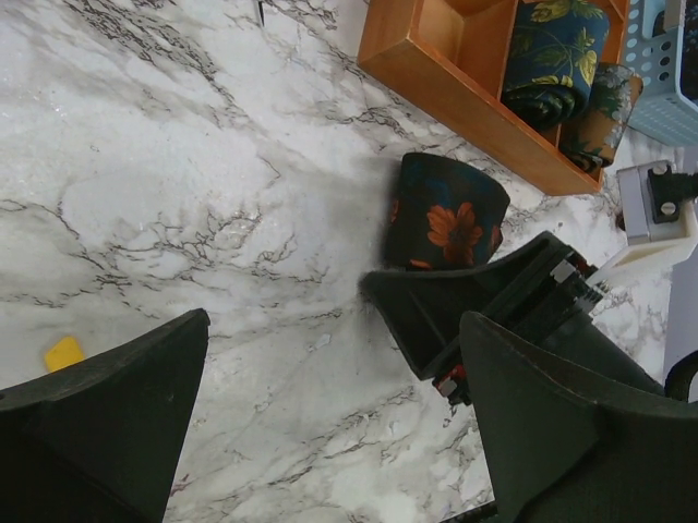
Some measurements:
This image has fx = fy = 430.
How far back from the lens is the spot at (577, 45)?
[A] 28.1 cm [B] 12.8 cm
A
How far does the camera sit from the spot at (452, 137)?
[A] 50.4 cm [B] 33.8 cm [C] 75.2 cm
B
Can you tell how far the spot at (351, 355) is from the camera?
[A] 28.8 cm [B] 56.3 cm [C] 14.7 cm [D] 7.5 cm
A
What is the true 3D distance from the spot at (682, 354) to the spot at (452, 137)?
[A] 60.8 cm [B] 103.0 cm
A
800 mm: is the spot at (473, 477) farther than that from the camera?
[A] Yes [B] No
B
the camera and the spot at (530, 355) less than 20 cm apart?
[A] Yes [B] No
A
